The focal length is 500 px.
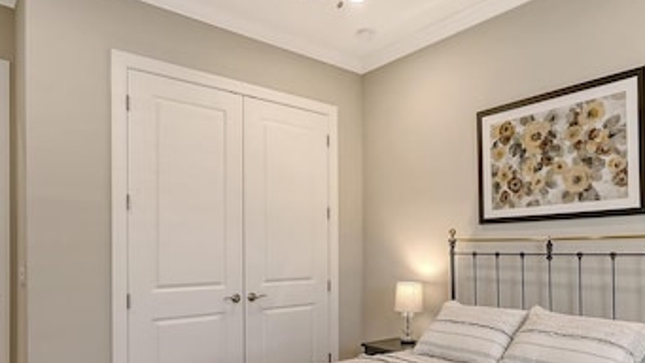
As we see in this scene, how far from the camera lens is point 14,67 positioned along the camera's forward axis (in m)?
3.46

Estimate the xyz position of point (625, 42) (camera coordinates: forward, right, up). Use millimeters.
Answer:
(2522, 1595, 730)

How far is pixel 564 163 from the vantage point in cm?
272

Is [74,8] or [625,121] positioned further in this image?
[74,8]

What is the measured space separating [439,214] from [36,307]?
2.48 m

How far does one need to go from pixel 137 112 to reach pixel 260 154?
84cm

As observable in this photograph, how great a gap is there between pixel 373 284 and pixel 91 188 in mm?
2140

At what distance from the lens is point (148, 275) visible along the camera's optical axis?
323 cm

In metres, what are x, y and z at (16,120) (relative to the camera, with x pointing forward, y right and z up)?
(3.33, -1.75, 0.33)

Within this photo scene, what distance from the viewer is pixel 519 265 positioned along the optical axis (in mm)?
2937

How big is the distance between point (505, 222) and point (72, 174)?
8.32ft

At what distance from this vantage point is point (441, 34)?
11.9 ft

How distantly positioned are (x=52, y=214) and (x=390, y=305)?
7.67 feet

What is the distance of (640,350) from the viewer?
1.94 meters

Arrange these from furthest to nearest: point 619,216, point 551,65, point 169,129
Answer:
1. point 169,129
2. point 551,65
3. point 619,216

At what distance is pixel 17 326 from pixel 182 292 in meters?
0.92

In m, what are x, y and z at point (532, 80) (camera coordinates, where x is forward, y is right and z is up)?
(2.98, 1.29, 0.61)

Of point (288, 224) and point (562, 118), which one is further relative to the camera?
point (288, 224)

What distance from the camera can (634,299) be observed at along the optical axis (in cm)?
234

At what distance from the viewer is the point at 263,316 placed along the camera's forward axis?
366 cm

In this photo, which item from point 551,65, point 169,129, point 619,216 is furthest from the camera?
point 169,129

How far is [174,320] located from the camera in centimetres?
330

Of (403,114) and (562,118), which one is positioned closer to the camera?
(562,118)
